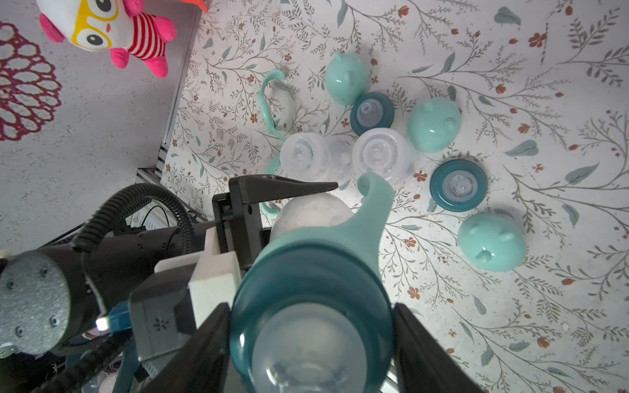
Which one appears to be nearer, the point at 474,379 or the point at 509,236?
the point at 509,236

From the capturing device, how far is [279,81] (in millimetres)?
426

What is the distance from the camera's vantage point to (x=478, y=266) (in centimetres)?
30.7

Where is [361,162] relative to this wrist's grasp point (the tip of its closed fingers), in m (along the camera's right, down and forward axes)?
(0.051, -0.080, 0.134)

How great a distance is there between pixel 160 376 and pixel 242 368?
0.099 ft

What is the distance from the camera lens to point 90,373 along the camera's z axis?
0.351ft

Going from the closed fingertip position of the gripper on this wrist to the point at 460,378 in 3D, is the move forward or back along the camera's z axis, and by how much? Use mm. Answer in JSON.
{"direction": "back", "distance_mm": 35}

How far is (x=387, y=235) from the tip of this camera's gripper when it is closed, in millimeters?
287

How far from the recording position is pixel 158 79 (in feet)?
1.886

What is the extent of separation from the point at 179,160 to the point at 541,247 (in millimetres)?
698

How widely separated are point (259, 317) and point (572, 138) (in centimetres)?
39.3

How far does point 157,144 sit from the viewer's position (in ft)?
2.112

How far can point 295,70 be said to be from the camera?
1.345 ft

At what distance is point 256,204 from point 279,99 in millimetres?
296

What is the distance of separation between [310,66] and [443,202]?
0.307 m

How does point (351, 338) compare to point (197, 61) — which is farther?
point (197, 61)

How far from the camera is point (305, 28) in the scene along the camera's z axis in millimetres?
399

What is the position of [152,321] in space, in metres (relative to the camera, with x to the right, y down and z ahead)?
(-0.077, 0.058, 0.106)

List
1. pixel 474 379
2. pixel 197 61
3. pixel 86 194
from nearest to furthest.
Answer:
pixel 474 379
pixel 197 61
pixel 86 194

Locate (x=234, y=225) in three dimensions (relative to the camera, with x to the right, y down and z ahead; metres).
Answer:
(-0.061, 0.024, 0.175)

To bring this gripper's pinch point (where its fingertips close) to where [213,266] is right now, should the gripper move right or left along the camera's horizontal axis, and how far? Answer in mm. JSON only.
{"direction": "left", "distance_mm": 55}

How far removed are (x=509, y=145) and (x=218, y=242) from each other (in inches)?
14.35

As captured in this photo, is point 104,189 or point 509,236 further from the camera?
point 104,189

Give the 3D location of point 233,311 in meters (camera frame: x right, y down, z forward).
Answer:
(-0.032, 0.045, 0.089)

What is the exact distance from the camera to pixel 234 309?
89mm

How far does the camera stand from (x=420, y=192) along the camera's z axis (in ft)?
1.091

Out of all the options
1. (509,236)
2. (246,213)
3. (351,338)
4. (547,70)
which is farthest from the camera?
(547,70)
